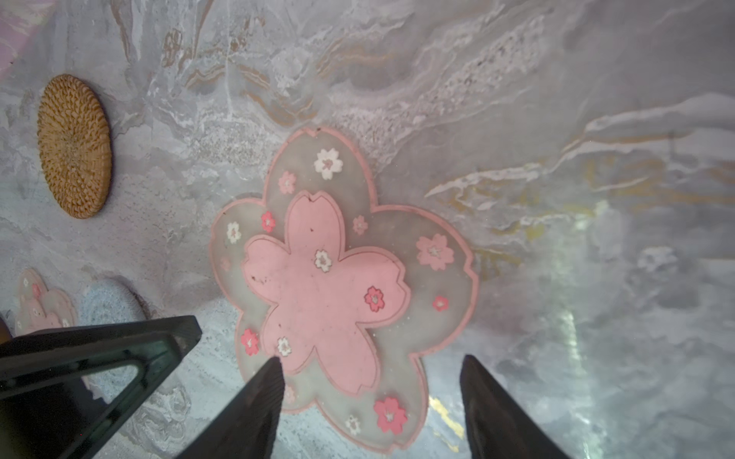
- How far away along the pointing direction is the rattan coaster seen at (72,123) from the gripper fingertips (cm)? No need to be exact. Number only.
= 16
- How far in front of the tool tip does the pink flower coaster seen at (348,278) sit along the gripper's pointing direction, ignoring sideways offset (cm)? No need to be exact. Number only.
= 4
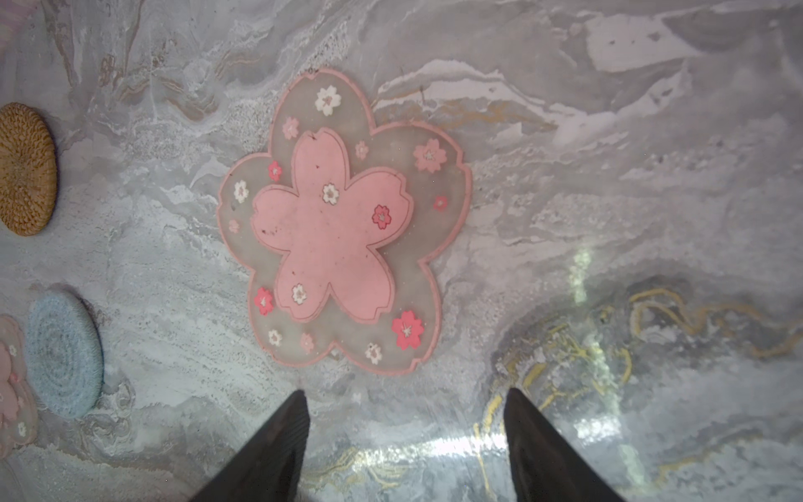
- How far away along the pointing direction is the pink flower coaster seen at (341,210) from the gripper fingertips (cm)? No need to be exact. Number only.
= 8
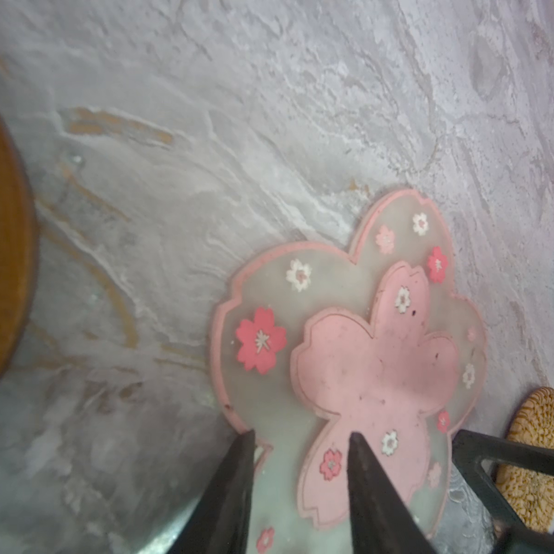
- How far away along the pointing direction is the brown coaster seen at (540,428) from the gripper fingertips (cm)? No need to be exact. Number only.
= 8
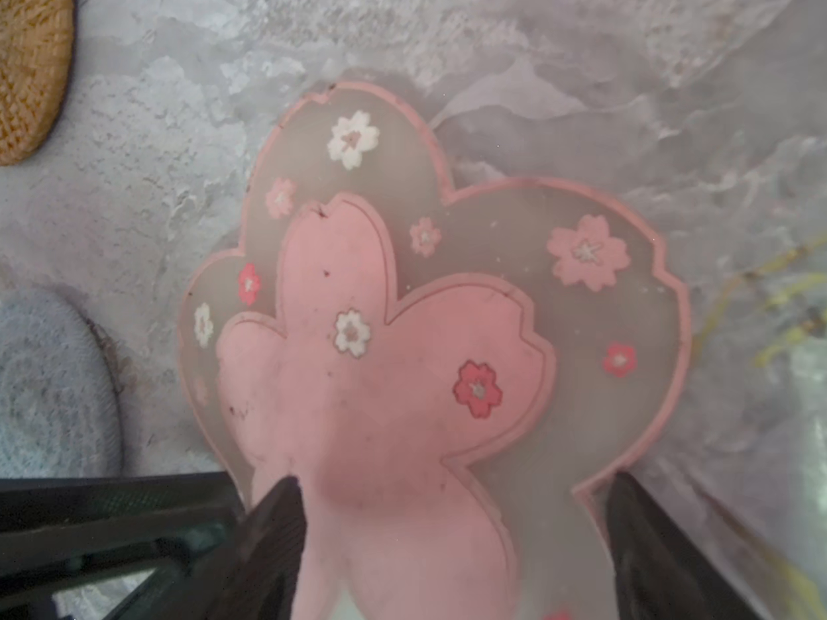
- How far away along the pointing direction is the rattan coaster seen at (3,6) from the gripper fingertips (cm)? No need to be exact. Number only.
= 14
